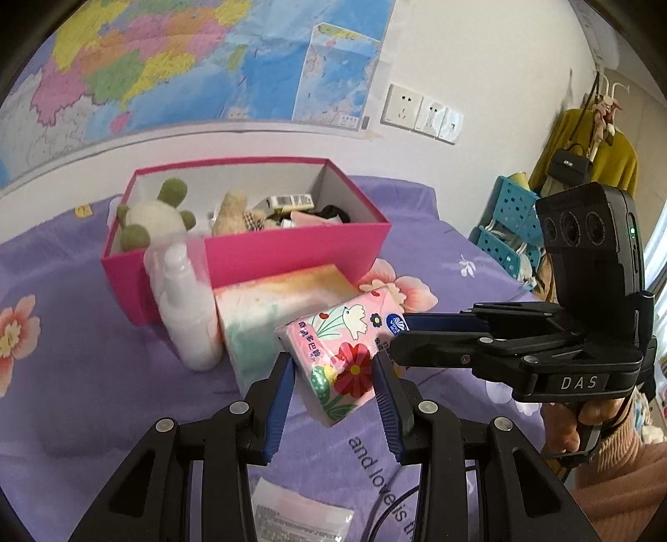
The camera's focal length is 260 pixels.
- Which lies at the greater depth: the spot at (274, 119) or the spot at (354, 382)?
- The spot at (274, 119).
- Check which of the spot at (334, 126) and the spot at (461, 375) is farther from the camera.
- The spot at (334, 126).
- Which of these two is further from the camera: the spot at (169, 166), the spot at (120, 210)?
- The spot at (169, 166).
